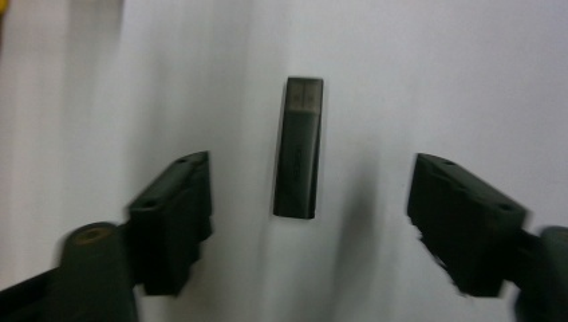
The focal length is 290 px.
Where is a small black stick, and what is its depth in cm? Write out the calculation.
Pixel: (299, 148)
Edges: (293, 217), (302, 78)
Size in the image = √((302 - 293)² + (217 - 78)²) = 139 px
True size ≈ 6.1 cm
Depth = focal length · true size / size in the image = 290 · 6.1 / 139 = 12.7 cm
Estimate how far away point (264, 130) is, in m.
0.135
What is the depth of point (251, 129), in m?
0.135
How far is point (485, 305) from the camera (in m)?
0.125
